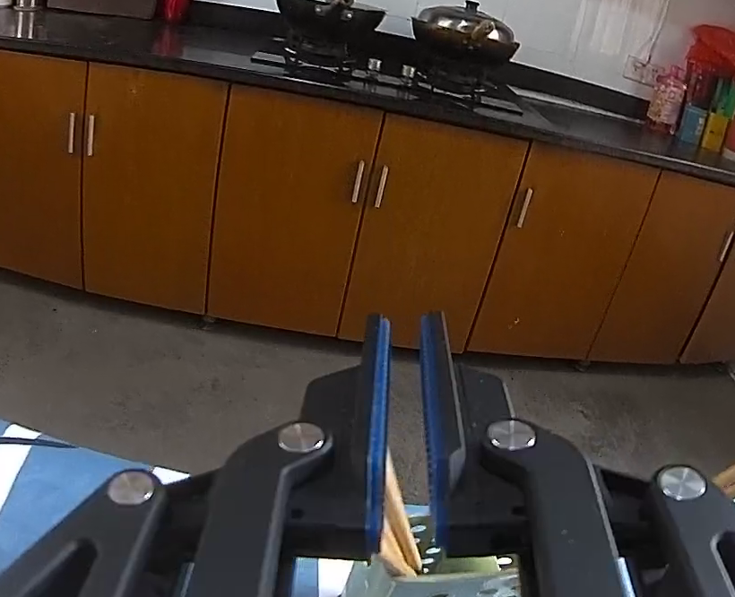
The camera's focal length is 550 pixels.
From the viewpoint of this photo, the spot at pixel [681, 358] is 6 feet away.
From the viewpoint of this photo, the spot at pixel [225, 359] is 5 feet away.
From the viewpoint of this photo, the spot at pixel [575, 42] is 5 feet away.
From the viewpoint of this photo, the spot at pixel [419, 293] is 5 feet away.
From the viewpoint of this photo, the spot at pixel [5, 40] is 4 feet away.
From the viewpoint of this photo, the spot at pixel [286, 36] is 5 feet away.
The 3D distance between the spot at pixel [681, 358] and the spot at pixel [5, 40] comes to 8 feet.
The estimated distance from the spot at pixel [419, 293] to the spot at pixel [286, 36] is 3 feet.
